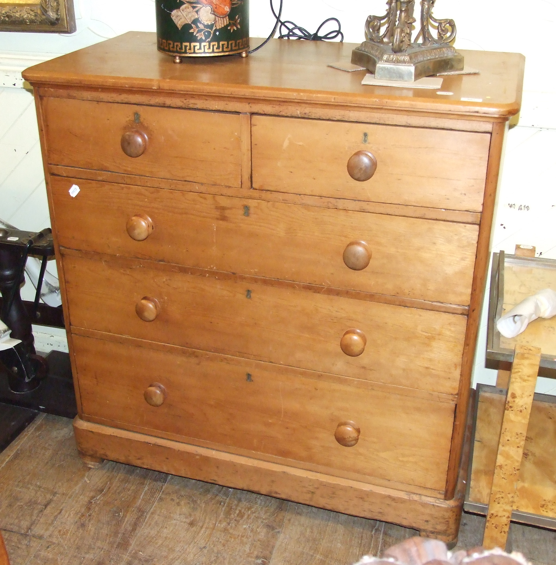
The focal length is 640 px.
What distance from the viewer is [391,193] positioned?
4.16ft

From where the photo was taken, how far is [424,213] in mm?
1265

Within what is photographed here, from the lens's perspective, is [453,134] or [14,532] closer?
[453,134]

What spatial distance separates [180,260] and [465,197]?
2.12ft

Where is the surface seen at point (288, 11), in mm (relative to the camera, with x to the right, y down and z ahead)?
(29, -729, 1727)

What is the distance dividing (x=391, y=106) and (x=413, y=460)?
0.83 m

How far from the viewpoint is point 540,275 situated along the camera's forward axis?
64.1 inches

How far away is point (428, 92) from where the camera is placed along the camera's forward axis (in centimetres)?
121

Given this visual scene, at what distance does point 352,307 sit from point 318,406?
288 mm

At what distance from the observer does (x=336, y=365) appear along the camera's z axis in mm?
1482

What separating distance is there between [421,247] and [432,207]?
9 centimetres

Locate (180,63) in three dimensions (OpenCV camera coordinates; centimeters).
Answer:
(-22, -50, 145)

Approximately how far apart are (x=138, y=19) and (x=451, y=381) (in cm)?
131

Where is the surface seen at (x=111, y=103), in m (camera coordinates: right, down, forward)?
(-0.35, -0.38, 1.36)

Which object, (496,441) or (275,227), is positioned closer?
(275,227)

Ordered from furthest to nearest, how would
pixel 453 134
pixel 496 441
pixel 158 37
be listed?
pixel 496 441 → pixel 158 37 → pixel 453 134

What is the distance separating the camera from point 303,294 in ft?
4.69

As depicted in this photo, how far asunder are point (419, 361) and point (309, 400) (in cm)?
29

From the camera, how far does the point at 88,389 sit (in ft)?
5.71

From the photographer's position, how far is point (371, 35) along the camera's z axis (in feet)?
4.59

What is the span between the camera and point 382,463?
1.55 metres

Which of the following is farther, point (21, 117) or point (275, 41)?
point (21, 117)

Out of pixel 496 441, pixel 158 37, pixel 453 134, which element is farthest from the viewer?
pixel 496 441
